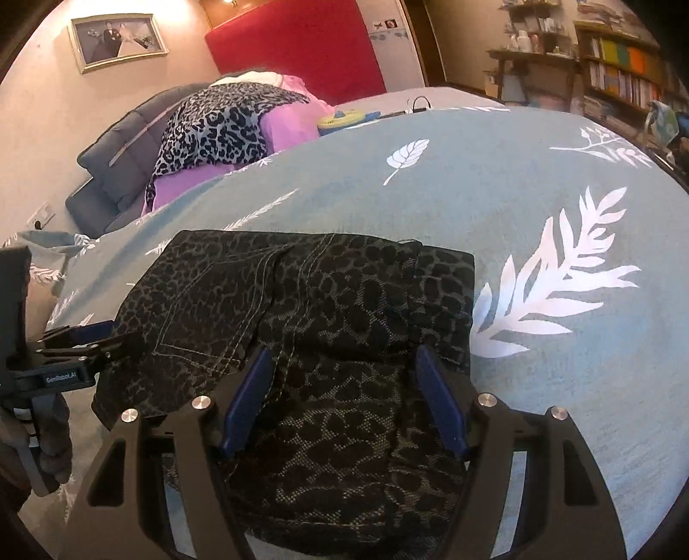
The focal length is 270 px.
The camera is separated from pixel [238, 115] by 66.5cm.
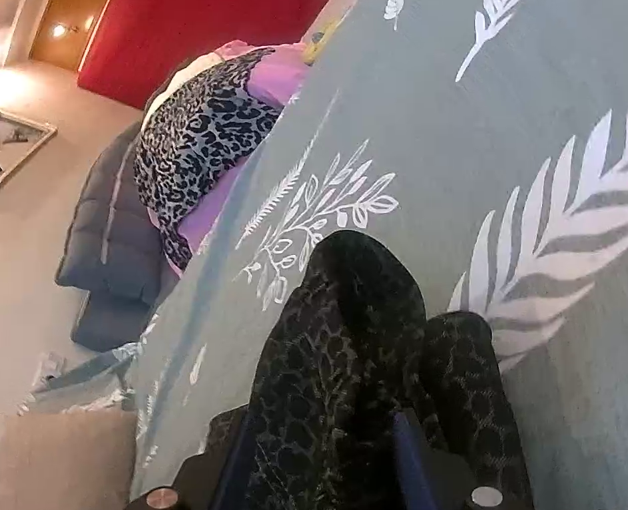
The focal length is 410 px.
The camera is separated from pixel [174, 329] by 78.7cm.
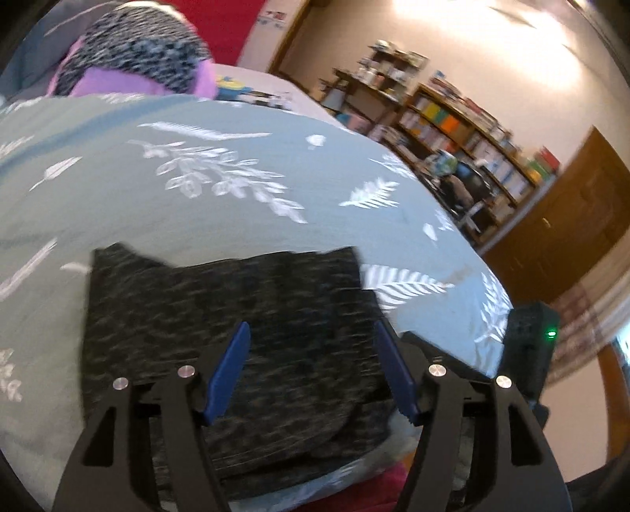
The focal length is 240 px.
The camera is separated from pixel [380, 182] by 66.9cm.
